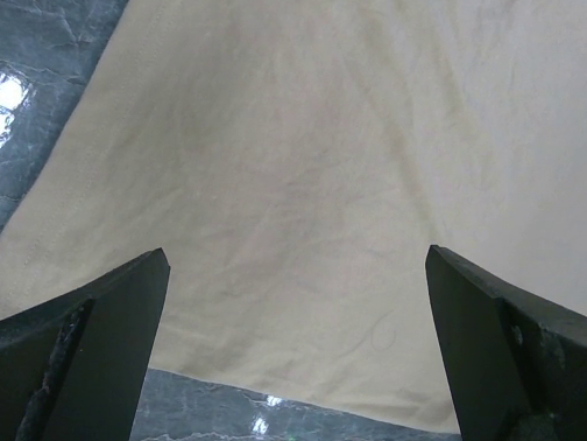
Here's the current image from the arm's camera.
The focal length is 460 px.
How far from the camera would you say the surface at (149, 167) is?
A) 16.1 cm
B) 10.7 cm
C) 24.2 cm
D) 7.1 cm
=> C
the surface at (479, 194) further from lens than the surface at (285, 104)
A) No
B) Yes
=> B
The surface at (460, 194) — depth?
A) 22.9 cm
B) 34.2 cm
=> B
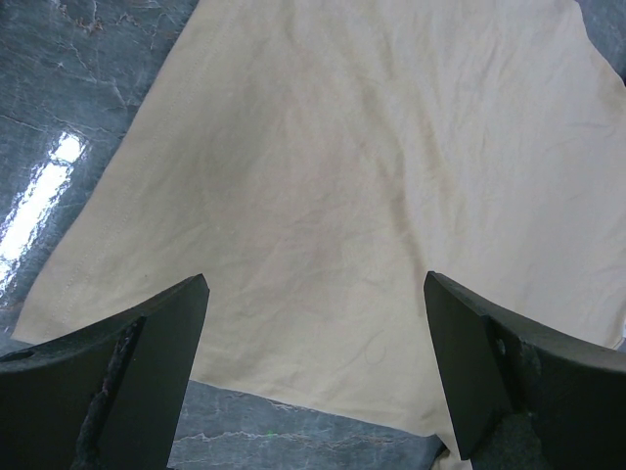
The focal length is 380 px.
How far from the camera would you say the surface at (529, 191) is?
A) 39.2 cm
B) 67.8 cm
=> A
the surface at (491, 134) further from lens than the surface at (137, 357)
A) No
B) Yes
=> B
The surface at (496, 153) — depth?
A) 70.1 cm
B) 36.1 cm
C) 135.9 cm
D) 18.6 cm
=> B
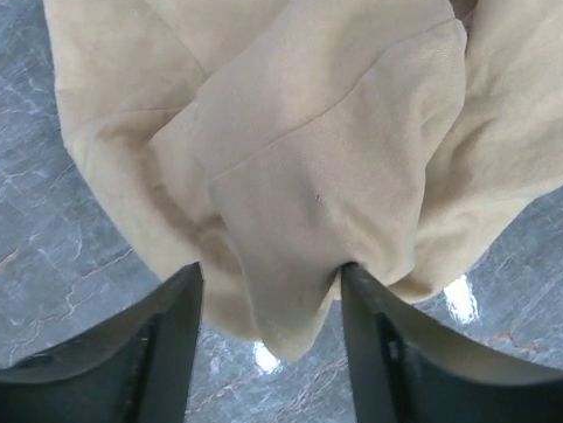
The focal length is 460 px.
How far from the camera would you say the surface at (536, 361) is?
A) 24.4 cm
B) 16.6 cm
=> A
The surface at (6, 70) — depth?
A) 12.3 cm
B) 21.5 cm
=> B
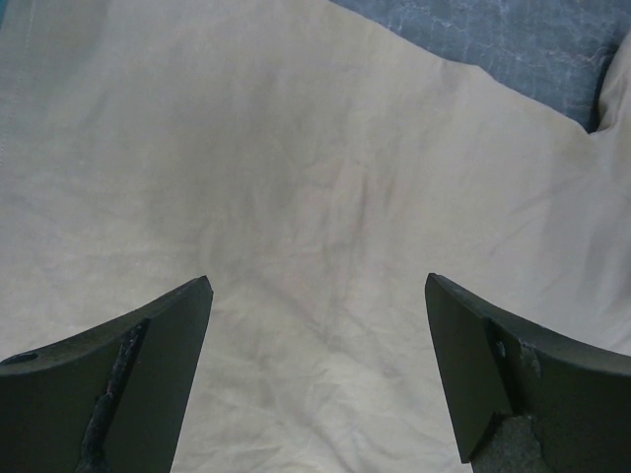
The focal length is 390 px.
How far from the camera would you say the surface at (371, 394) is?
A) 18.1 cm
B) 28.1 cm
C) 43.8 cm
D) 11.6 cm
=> B
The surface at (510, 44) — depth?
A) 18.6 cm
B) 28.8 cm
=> B
